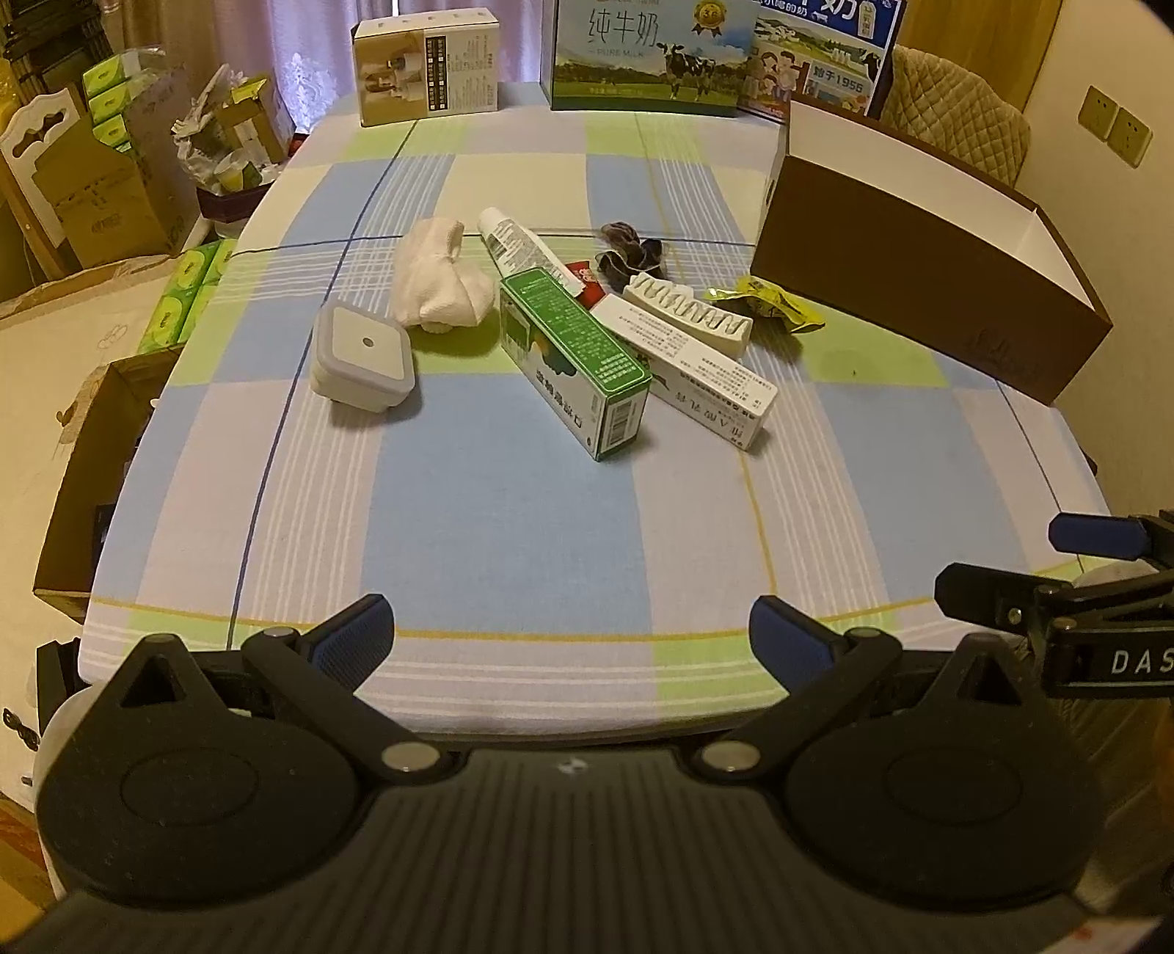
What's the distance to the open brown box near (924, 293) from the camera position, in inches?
I'd estimate 14.7in.
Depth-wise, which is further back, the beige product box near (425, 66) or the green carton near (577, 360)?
Farther: the beige product box
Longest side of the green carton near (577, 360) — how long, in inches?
Approximately 4.9in.
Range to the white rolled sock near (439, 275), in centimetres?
Looks like 32.8cm.
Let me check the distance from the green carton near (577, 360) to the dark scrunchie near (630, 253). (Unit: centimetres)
Looks like 14.4cm.
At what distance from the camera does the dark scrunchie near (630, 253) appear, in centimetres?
Somewhere near 38.0cm.
